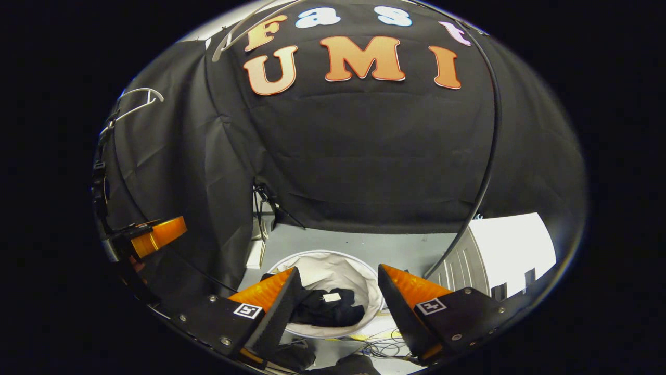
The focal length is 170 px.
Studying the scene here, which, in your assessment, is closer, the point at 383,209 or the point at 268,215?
the point at 383,209

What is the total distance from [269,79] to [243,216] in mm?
966

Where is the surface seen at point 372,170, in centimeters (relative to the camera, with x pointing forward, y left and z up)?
(85.0, -19.8, 12.6)

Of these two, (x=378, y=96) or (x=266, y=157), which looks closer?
(x=378, y=96)

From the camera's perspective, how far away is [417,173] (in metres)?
0.81

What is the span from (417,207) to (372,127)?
602mm

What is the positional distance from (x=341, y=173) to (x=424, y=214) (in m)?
0.61

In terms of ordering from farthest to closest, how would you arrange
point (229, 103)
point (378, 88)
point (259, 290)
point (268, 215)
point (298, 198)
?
point (268, 215) > point (298, 198) > point (229, 103) > point (378, 88) > point (259, 290)

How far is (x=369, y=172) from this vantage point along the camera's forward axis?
862mm

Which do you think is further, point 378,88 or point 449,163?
point 449,163

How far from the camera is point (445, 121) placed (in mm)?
608

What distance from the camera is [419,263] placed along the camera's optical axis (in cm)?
89.7

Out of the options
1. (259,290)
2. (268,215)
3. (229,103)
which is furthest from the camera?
(268,215)

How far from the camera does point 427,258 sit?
2.987 feet

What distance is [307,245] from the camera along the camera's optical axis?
1167mm

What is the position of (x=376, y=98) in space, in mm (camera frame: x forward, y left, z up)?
(623, -188, 473)

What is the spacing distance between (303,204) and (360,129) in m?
0.68

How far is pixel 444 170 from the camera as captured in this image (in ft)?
2.48

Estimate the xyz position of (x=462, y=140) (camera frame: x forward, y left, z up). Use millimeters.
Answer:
(636, -657, 298)

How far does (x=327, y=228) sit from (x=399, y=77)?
46.22 inches

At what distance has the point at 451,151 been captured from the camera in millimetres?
687

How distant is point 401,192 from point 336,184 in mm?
380

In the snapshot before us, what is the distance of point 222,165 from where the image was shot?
2.664ft
